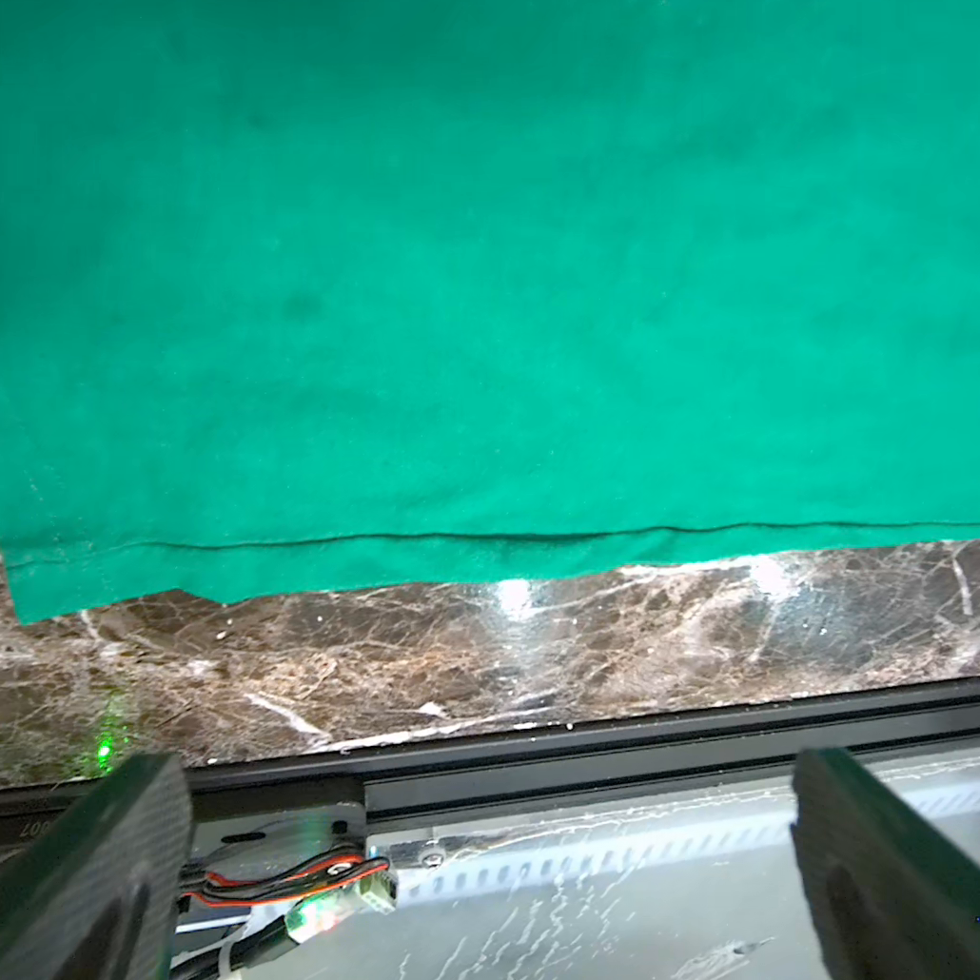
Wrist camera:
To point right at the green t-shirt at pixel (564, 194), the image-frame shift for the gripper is up.
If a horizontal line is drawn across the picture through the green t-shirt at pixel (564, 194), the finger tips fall below it.
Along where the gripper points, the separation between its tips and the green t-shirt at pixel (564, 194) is 0.079 meters.
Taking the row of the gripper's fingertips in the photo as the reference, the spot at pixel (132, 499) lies above it.
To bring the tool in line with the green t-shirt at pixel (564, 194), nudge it right.
